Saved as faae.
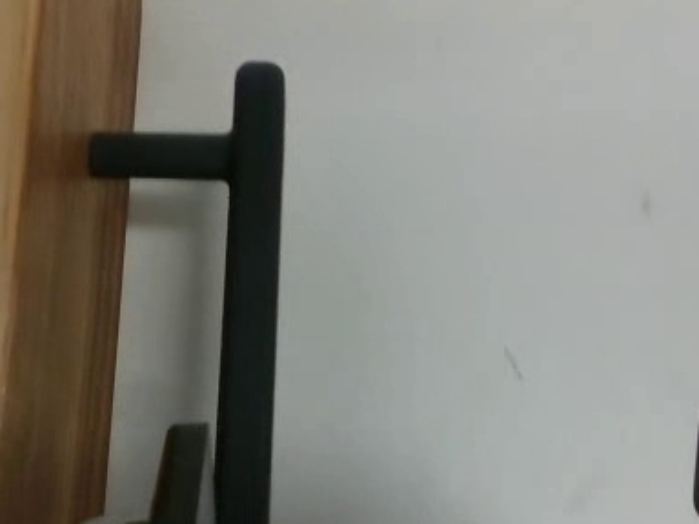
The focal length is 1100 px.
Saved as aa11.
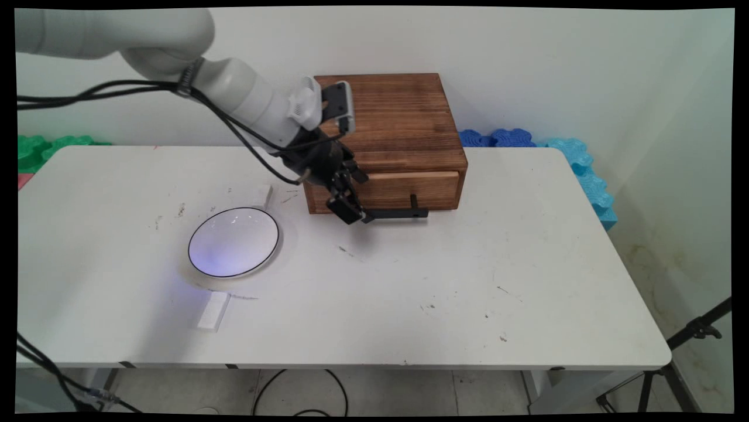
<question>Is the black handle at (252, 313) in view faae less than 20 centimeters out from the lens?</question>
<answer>nope</answer>
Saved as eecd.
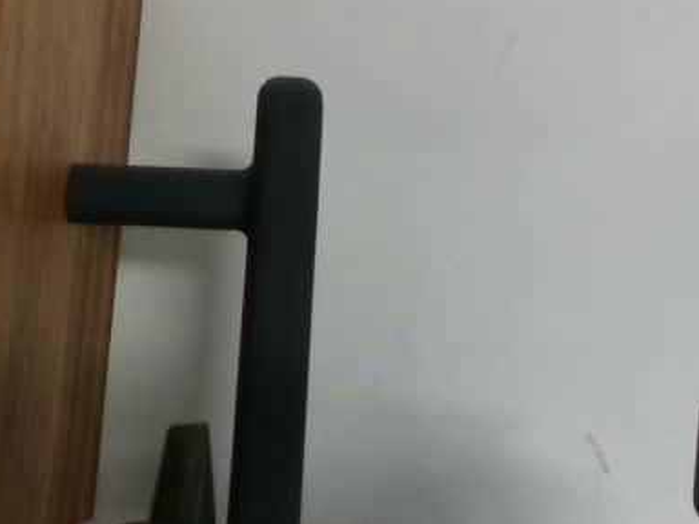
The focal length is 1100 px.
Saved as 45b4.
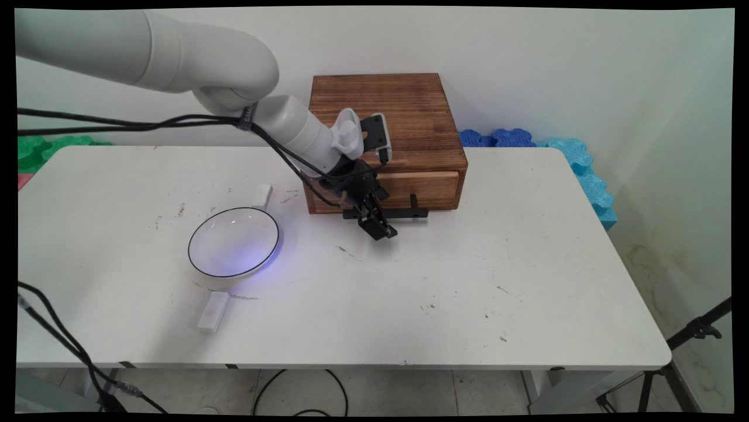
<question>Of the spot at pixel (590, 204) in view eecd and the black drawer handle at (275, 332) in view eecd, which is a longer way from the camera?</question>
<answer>spot at pixel (590, 204) in view eecd</answer>
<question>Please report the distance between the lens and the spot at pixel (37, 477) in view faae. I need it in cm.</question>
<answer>24.7</answer>
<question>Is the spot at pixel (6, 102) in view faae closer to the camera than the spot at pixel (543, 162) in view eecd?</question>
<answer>yep</answer>
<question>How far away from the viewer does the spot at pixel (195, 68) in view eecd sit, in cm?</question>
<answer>30.7</answer>
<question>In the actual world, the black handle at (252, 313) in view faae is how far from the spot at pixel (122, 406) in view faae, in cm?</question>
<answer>7.8</answer>
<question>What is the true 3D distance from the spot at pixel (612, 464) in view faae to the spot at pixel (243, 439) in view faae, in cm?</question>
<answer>12.2</answer>
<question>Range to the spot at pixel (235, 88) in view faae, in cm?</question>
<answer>30.7</answer>
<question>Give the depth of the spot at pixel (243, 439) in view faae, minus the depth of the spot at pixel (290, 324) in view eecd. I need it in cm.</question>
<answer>4.7</answer>
